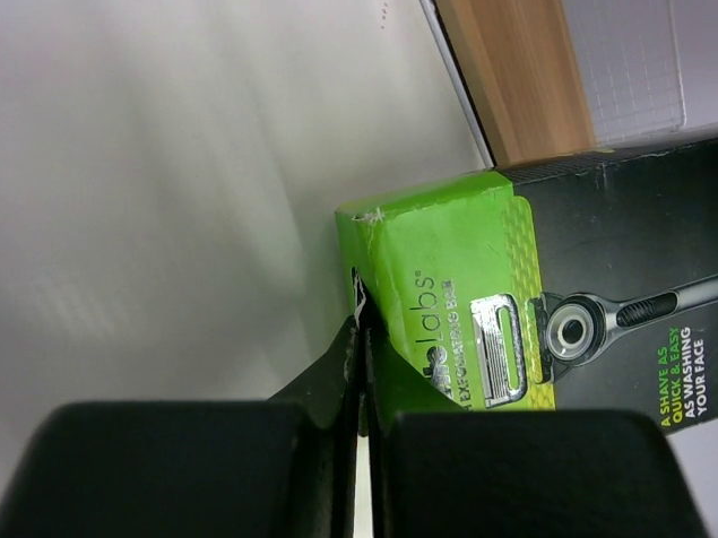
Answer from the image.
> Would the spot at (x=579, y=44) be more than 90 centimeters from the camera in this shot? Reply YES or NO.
NO.
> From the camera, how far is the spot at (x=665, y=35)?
36.5 centimeters.
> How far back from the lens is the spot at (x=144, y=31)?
12.0 centimeters.
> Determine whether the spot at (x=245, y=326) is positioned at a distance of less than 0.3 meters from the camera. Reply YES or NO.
YES.
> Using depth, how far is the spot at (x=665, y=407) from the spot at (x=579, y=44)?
34.5 centimeters.
